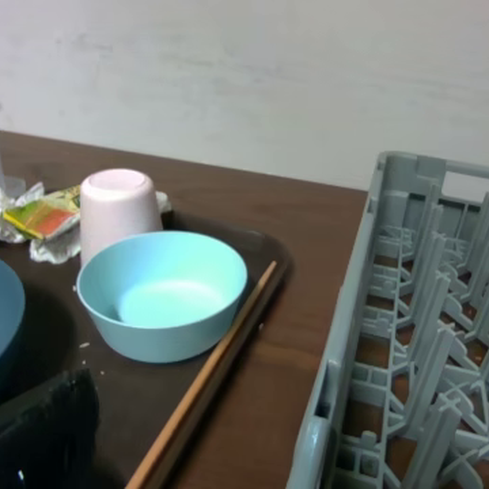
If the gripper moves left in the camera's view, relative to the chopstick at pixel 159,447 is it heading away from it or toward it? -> toward it
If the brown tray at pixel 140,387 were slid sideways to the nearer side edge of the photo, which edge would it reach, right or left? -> left
